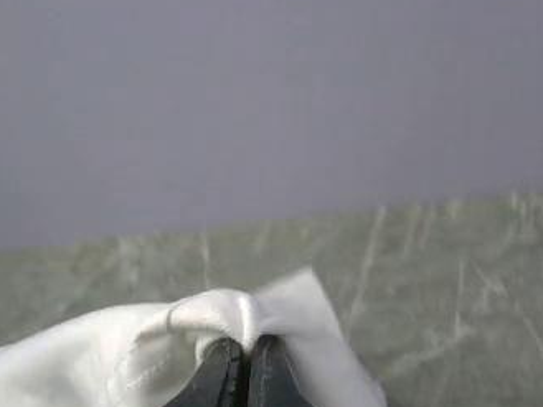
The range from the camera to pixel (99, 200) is 870 mm.
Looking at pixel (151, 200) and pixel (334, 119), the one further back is pixel (151, 200).
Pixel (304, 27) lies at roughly 663 mm from the camera.
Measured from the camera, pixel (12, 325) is 851 mm away.
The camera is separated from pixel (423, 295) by 740 mm.
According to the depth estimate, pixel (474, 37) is 661 mm from the camera.
